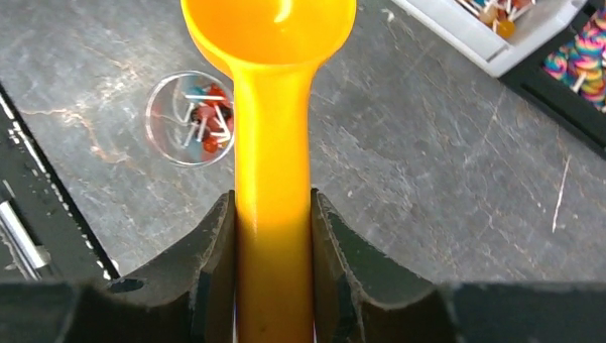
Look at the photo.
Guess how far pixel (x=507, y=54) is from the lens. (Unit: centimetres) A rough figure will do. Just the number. 34
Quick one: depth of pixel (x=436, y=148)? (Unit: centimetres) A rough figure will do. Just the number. 39
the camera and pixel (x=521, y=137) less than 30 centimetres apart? nope
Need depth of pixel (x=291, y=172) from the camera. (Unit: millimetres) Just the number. 128
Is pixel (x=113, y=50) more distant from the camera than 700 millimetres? nope
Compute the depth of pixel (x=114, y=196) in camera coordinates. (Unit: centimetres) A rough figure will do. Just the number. 39
